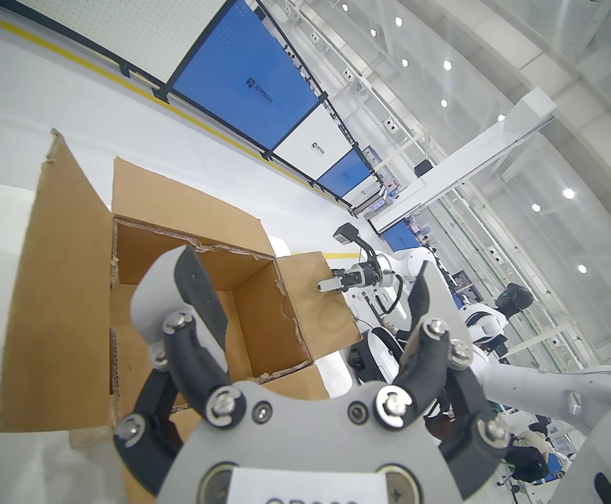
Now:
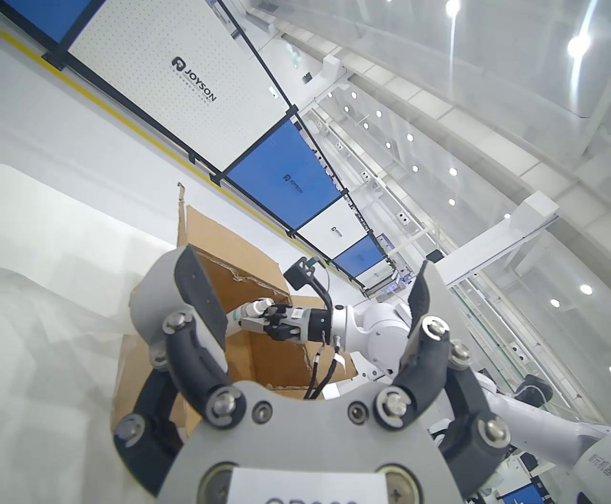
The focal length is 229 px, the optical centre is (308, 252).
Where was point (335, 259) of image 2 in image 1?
[319, 180]
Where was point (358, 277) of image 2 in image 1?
[344, 196]
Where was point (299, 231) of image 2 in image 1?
[275, 151]
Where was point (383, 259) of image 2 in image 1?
[370, 175]
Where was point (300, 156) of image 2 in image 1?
[265, 54]
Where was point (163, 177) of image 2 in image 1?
[92, 103]
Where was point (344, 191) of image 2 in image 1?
[323, 95]
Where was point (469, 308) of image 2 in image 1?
[453, 217]
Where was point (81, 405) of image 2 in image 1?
out of view
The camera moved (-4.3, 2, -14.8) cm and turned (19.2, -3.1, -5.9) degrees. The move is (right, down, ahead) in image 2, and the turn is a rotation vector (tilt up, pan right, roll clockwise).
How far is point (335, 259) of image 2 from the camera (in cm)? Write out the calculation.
Same point in image 1: (319, 180)
Lens distortion: small
Without the rotation = (319, 180) rotated by (-19.2, 3.1, 5.9) degrees = (334, 261)
Shift in y = 261 - 259 = 2 px, too small to triangulate
Estimated depth ~ 460.3 cm
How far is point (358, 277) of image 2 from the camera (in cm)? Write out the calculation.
Same point in image 1: (344, 196)
Lens distortion: small
Without the rotation = (344, 196) rotated by (-19.2, 3.1, 5.9) degrees = (358, 278)
Shift in y = 278 - 277 = 1 px, too small to triangulate
Estimated depth ~ 545.4 cm
